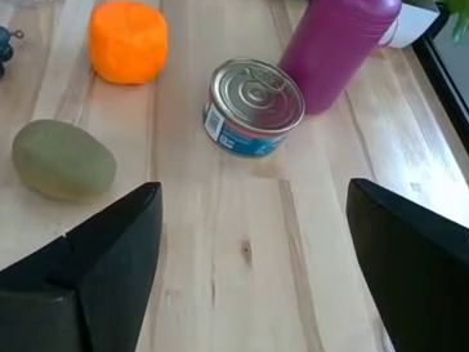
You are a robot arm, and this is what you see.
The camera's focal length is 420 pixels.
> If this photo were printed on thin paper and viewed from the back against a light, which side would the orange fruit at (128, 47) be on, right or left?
Right.
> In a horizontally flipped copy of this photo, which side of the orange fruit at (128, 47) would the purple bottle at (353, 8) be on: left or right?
Left.
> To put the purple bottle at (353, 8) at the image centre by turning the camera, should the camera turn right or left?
Right.
